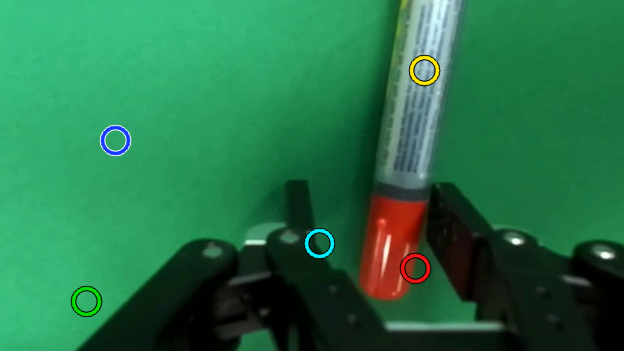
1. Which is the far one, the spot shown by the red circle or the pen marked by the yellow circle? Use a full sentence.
Of the pair the spot shown by the red circle and the pen marked by the yellow circle, the one farther out is the spot shown by the red circle.
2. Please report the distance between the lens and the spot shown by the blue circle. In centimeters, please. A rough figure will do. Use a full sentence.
The camera sees the spot shown by the blue circle at a depth of 16 centimeters.
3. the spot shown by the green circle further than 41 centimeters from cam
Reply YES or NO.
NO
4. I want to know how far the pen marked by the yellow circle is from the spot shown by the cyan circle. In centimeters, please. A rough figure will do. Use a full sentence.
Going straight from the pen marked by the yellow circle to the spot shown by the cyan circle covers 7 centimeters.
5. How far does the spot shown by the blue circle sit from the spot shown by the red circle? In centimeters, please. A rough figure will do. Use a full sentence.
The distance of the spot shown by the red circle from the spot shown by the blue circle is about 11 centimeters.
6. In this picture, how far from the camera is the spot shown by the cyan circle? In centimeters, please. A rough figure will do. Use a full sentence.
The distance from the camera to the spot shown by the cyan circle comes out to 18 centimeters.
